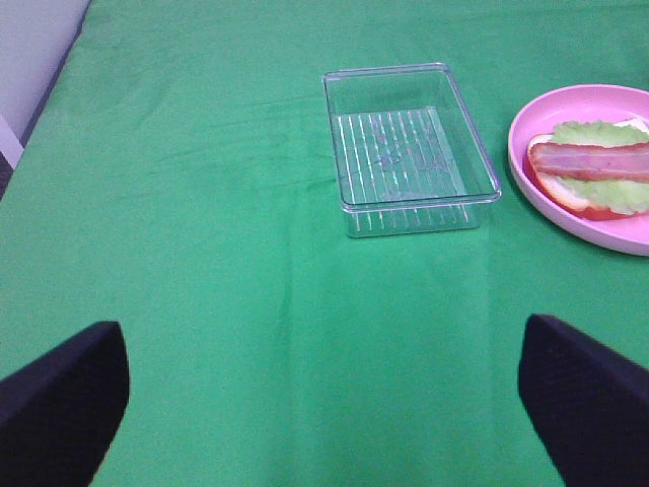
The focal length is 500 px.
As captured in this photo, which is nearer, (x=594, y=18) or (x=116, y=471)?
(x=116, y=471)

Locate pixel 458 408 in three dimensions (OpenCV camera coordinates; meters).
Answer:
(0.095, 0.130, 0.351)

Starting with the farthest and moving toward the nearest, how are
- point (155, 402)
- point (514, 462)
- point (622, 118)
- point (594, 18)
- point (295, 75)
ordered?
point (594, 18) > point (295, 75) > point (622, 118) > point (155, 402) > point (514, 462)

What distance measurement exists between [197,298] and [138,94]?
295 mm

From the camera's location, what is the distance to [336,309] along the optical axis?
1.316 feet

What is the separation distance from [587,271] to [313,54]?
1.314 feet

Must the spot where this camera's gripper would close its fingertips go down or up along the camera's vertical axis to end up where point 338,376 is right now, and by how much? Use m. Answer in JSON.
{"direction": "down", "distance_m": 0.082}

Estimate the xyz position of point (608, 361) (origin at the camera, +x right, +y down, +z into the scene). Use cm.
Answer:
(5.3, 2.6, 9.4)

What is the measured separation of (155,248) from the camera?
1.457 ft

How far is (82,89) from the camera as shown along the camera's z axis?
0.593 meters

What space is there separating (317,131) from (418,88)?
118 millimetres

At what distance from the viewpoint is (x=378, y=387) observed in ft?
1.185

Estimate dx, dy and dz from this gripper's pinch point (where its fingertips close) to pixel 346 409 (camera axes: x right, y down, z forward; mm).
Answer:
(17, 100, 231)

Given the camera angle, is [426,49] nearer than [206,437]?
No

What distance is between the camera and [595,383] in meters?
0.093

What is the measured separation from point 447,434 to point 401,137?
0.298m

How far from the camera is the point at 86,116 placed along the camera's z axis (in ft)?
1.843

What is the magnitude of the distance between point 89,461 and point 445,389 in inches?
11.75

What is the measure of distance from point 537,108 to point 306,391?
365mm

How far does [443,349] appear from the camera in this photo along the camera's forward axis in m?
0.378

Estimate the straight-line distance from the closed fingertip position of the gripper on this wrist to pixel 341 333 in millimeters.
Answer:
273

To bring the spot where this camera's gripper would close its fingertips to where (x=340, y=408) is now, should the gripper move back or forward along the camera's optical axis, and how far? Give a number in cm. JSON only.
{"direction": "forward", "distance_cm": 23.2}

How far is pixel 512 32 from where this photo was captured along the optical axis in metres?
0.648

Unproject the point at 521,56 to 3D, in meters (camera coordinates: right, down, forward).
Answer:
(0.242, -0.201, 0.614)

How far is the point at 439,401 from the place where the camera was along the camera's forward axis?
0.354m

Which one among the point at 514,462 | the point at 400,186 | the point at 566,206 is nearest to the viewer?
the point at 514,462
